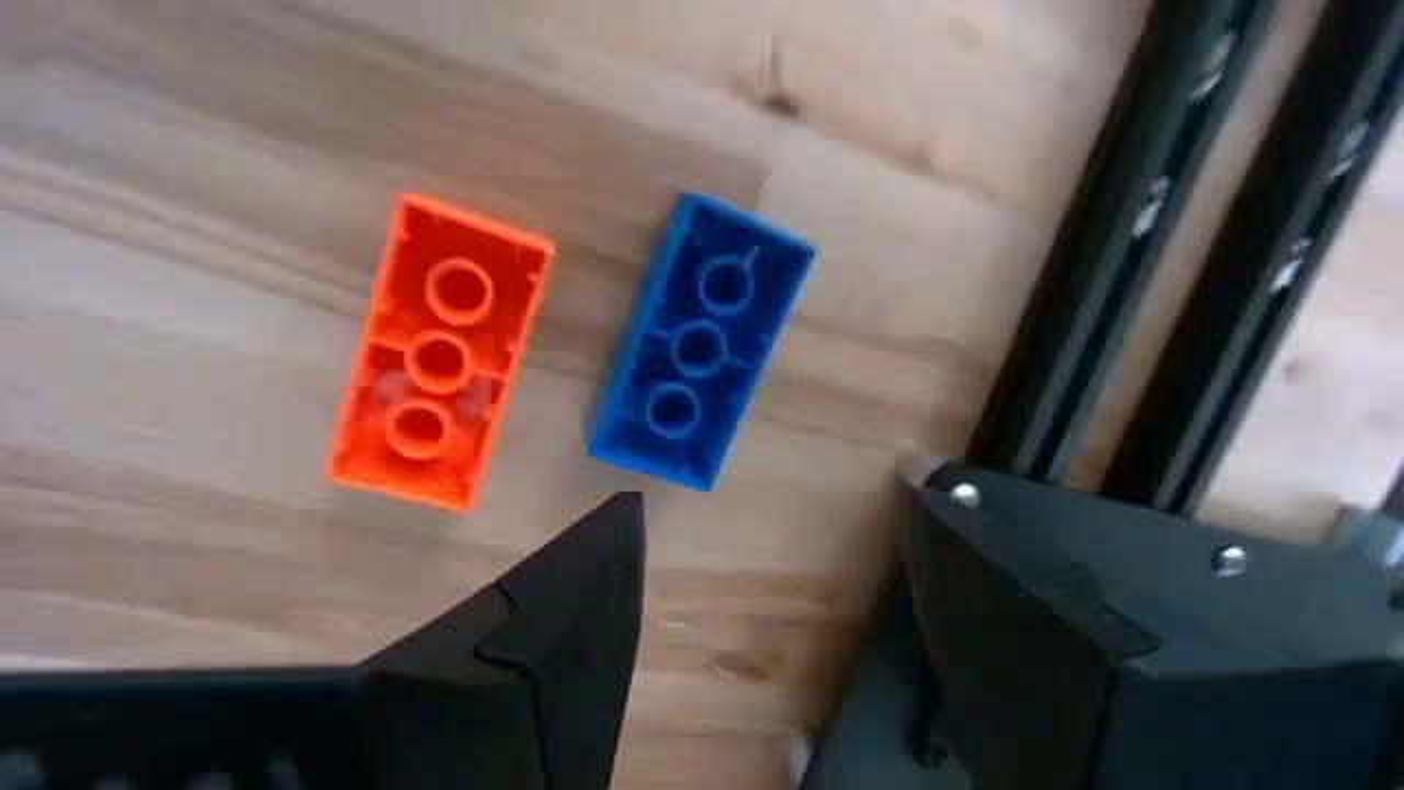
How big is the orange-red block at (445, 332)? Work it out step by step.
True span ≈ 6.4 cm
Opposite edges: (397, 495), (480, 218)
Span in the image = √((480 - 397)² + (495 - 218)²) = 289 px
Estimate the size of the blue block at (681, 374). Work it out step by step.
True span ≈ 6.6 cm
Opposite edges: (639, 471), (751, 216)
Span in the image = √((751 - 639)² + (471 - 216)²) = 279 px
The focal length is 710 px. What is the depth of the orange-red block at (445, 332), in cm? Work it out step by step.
Distance = focal length · true span / span in the image = 710 · 6.4 / 289 = 15.7 cm
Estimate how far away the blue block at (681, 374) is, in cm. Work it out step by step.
Distance = focal length · true span / span in the image = 710 · 6.6 / 279 = 16.8 cm
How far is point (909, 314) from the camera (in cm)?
20.5
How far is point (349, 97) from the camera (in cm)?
15.5
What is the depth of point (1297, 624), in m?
0.241
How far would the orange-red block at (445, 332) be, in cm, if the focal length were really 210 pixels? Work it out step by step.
Distance = focal length · true span / span in the image = 210 · 6.4 / 289 = 4.7 cm
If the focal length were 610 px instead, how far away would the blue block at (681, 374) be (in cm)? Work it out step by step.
Distance = focal length · true span / span in the image = 610 · 6.6 / 279 = 14.4 cm
